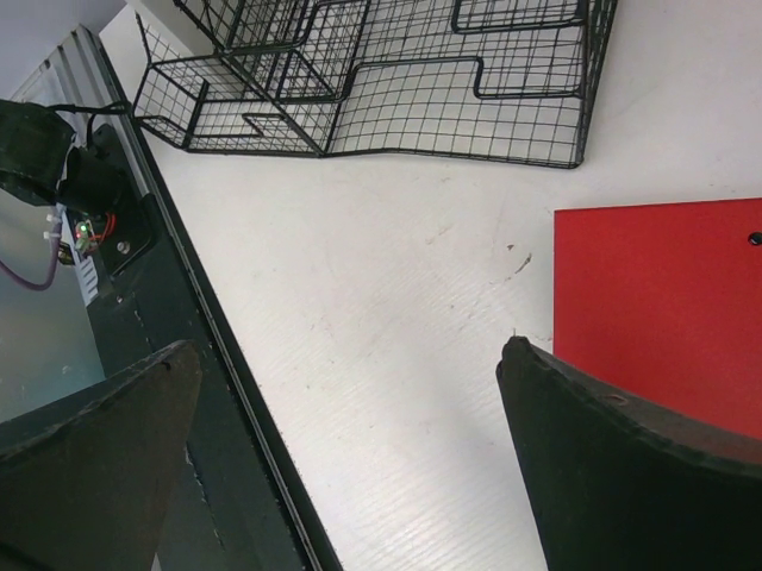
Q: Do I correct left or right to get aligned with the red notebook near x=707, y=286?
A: right
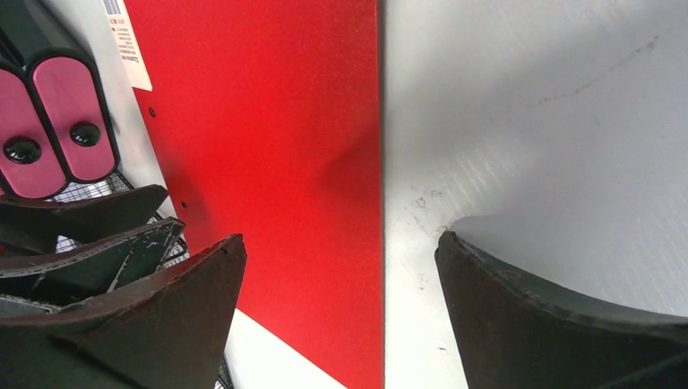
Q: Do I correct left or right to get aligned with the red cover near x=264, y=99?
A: left
